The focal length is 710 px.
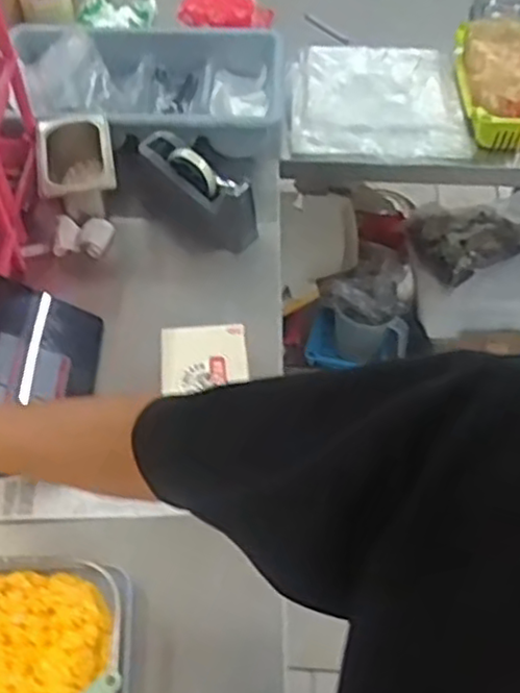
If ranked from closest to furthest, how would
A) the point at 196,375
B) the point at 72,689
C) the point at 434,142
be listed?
the point at 72,689
the point at 196,375
the point at 434,142

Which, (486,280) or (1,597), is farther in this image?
(486,280)

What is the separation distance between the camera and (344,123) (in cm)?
125.9

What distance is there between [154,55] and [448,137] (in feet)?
1.78

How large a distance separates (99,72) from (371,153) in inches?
19.03

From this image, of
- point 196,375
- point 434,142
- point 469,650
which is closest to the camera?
point 469,650

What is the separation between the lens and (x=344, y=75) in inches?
51.06

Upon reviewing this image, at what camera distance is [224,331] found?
91.5 cm

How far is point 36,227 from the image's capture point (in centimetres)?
113.4

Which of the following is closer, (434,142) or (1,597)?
(1,597)

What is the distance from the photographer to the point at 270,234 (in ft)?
3.58

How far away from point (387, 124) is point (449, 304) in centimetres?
61.7

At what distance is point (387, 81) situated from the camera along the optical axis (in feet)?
4.18

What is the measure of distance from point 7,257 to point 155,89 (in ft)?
1.56

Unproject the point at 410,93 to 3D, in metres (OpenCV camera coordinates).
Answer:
(0.256, -0.433, 1.253)

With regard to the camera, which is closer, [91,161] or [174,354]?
[174,354]

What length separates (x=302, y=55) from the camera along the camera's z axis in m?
1.36

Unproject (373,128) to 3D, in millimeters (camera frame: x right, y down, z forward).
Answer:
(195, -375, 1257)

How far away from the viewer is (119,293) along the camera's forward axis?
110.9 cm

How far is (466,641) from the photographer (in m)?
0.52

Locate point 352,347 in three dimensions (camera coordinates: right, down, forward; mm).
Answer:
(224, 4, 1732)

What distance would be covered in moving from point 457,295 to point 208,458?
1.40m

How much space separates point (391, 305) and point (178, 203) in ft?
2.35
